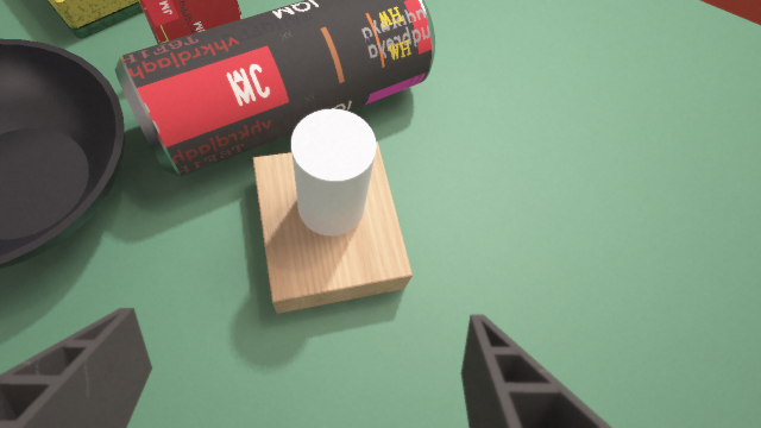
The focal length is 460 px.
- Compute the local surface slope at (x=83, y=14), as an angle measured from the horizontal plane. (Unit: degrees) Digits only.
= 90
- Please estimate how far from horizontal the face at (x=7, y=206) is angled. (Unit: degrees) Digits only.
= 0
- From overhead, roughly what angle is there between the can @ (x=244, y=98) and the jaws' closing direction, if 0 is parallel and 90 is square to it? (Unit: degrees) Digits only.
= 31
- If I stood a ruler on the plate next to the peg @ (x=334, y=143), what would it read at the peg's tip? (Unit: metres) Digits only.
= 0.047
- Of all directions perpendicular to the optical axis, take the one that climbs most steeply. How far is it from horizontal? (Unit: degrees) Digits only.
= 25
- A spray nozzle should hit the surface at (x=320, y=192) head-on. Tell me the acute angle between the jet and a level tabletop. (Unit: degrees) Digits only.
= 0
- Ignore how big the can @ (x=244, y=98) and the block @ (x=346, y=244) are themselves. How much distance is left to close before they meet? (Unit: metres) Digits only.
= 0.006
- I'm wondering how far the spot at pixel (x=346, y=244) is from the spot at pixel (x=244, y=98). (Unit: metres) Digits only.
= 0.071
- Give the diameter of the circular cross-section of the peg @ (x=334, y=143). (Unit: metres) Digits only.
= 0.028
